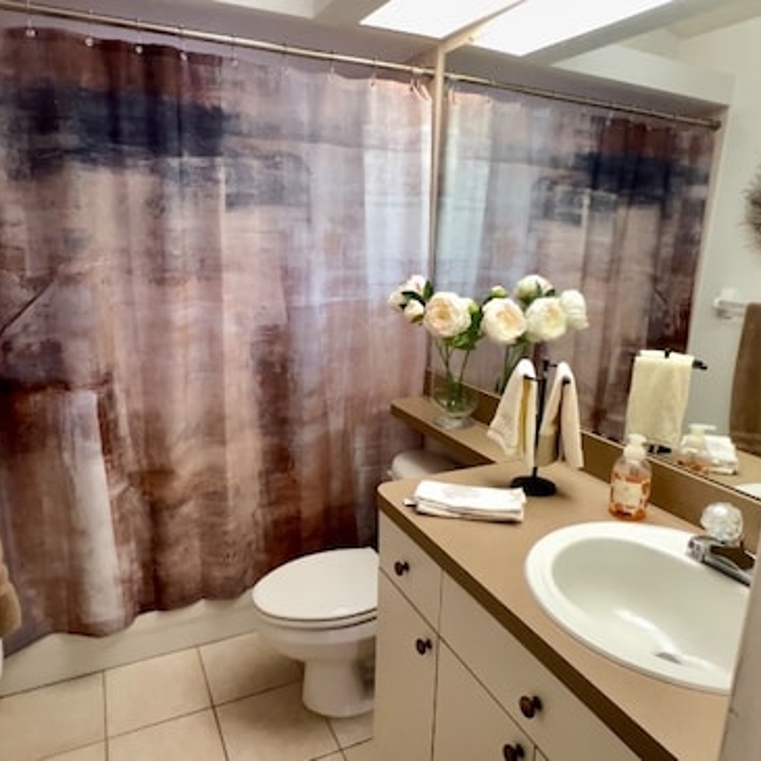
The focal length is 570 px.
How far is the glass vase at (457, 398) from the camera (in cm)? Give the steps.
Edges: (452, 374), (452, 429)
Physical size: about 17.4 cm
Size in the image = 429 - 374 = 55 px
Distance from the camera = focal length * physical size / size in the image = 570 * 17.4 / 55 = 180.3 cm
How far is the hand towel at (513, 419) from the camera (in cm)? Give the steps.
Edges: (521, 359), (511, 458)
Physical size: about 22.9 cm
Size in the image = sqrt((521 - 511)^2 + (458 - 359)^2) = 100 px
Distance from the camera = focal length * physical size / size in the image = 570 * 22.9 / 100 = 130.5 cm
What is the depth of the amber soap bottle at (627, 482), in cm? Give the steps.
Edges: (633, 434), (628, 520)
Physical size: about 18.2 cm
Size in the image = sqrt((633 - 628)^2 + (520 - 434)^2) = 86 px
Distance from the camera = focal length * physical size / size in the image = 570 * 18.2 / 86 = 120.6 cm
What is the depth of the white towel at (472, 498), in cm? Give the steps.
Edges: (404, 501), (525, 513)
Physical size: about 26.1 cm
Size in the image = sqrt((525 - 404)^2 + (513 - 501)^2) = 122 px
Distance from the camera = focal length * physical size / size in the image = 570 * 26.1 / 122 = 121.9 cm
